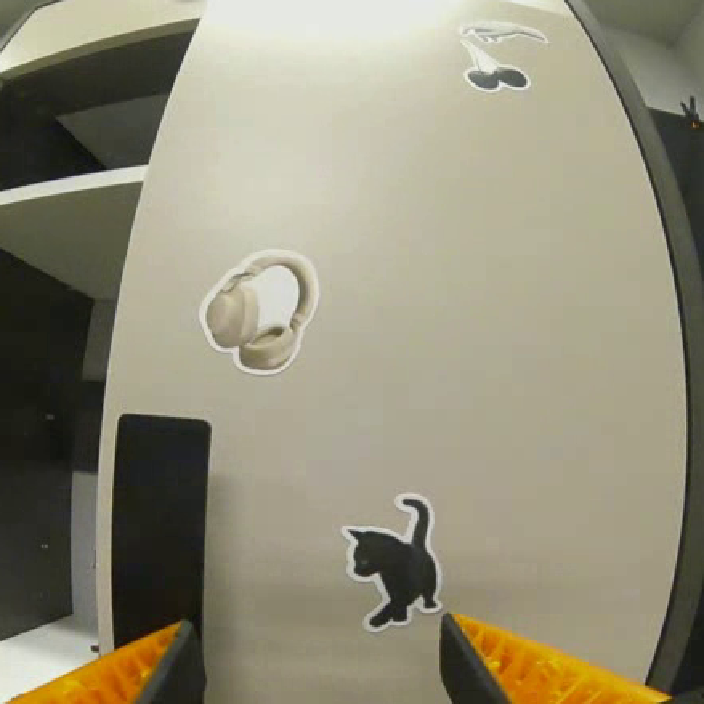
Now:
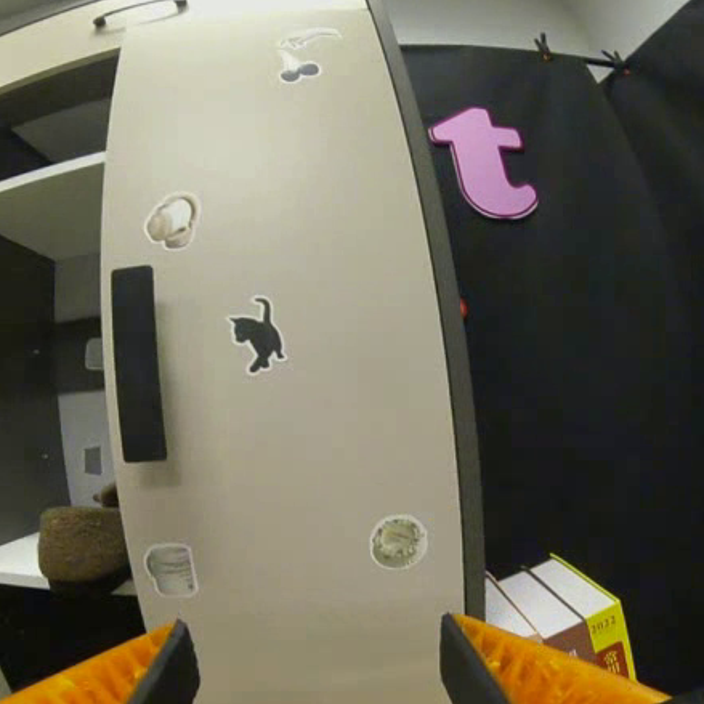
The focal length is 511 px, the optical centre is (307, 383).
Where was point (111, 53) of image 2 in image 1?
[190, 24]
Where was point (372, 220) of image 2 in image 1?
[614, 354]
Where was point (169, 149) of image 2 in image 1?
[269, 166]
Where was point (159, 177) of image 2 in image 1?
[246, 212]
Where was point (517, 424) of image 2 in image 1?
hidden
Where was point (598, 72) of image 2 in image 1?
out of view
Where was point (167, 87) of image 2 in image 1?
[278, 69]
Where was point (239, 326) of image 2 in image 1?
[357, 524]
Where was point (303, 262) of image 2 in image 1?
[493, 419]
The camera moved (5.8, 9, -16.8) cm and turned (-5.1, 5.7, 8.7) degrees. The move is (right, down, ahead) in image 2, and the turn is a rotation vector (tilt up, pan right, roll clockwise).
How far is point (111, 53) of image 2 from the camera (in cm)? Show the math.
In image 1: (190, 24)
Lens distortion: too large to triangulate
Depth by eye ≈ 43.0 cm
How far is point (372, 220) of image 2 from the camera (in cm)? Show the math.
In image 1: (614, 354)
Lens distortion: too large to triangulate
Depth by eye ≈ 36.8 cm
